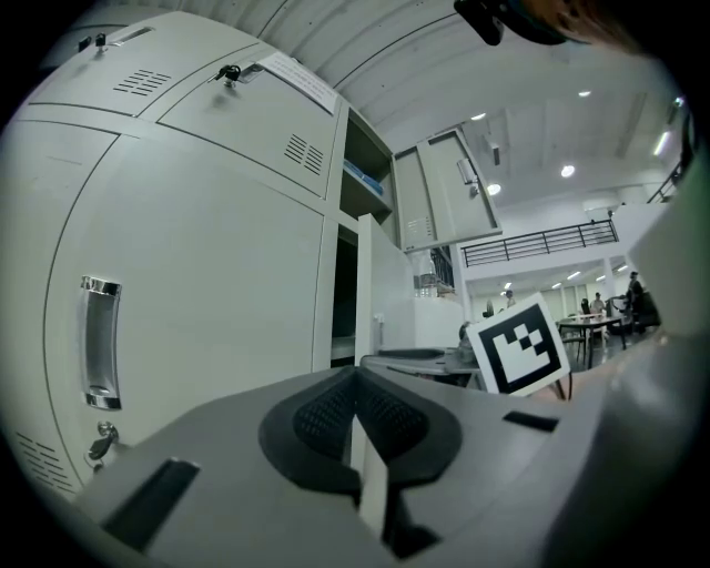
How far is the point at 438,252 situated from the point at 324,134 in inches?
163.38

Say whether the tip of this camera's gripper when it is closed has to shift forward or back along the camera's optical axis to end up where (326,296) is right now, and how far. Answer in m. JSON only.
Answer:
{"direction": "forward", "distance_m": 0.121}

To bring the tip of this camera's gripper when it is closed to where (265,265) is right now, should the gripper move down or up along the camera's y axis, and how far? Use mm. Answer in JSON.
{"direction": "up", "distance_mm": 75}

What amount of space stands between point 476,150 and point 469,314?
4765 millimetres

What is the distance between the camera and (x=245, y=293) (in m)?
0.15

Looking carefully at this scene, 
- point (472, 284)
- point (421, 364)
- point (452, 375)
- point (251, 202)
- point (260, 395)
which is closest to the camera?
point (260, 395)

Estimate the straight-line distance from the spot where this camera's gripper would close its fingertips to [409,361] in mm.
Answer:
69

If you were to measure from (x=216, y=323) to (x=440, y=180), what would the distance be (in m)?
0.59

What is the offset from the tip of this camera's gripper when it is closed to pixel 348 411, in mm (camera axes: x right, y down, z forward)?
(-11, 28, -17)

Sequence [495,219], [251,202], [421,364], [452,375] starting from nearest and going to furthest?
[452,375], [421,364], [251,202], [495,219]

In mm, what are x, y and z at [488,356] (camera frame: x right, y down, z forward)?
(97, 51, 96)

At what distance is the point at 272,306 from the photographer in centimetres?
17.4

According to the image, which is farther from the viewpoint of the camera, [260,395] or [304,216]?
[304,216]

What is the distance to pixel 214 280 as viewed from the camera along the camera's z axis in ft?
0.44

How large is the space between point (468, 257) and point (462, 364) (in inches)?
265.55

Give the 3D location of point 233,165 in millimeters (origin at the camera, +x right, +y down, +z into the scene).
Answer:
(-141, -140, 147)

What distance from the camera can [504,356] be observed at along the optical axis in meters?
0.09

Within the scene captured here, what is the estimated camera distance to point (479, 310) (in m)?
4.87

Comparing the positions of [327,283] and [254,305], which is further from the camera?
[327,283]

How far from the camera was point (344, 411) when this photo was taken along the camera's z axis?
0.09 m

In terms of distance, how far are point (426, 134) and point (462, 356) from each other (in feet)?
5.46

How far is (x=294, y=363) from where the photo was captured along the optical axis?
7.17 inches

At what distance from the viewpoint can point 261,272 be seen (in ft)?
0.55

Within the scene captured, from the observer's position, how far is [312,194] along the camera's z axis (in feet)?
0.76

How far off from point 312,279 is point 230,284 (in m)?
0.10

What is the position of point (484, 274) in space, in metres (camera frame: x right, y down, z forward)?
(4.465, -0.363, 4.921)

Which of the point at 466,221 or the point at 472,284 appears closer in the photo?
the point at 466,221
